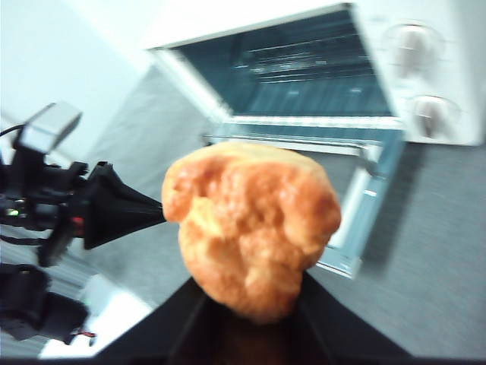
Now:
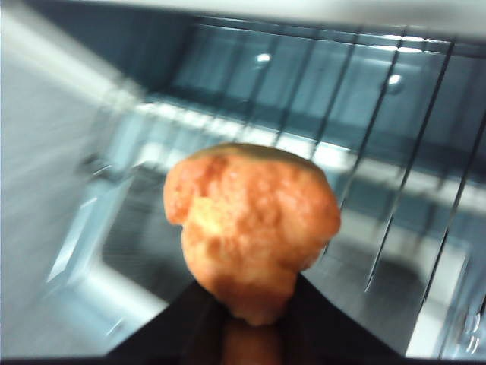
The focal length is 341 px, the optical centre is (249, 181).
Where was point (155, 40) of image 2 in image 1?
[240, 86]
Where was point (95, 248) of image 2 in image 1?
hidden
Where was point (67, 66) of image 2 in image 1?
[200, 90]
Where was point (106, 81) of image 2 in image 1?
[214, 101]
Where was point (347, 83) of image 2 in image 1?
[335, 96]
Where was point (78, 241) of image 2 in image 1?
hidden
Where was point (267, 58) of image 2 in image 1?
[298, 92]
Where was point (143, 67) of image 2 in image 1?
[232, 98]
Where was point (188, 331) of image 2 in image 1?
on the gripper
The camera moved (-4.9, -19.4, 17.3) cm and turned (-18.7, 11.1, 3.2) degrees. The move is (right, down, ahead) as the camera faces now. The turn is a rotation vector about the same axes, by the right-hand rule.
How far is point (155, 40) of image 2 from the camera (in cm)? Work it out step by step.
In image 1: (240, 86)
Lens distortion: small
Without the rotation = (240, 86) rotated by (18.7, -11.1, -3.2) degrees = (155, -54)
Parallax in y = -54 - 40 = -94 px
Pixels from centre = -54 - 181 = -235 px
Depth = (focal length * move down - pixels from centre * move ahead) / parallax = (341 * (-19.4) - (-235) * 17.3) / (-94) = (-6615.4 - (-4065.5)) / (-94) = -2549.9 / (-94) = 27.1 cm
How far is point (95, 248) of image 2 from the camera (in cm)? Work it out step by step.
In image 1: hidden, so can't triangulate
Depth ~ 32.9 cm
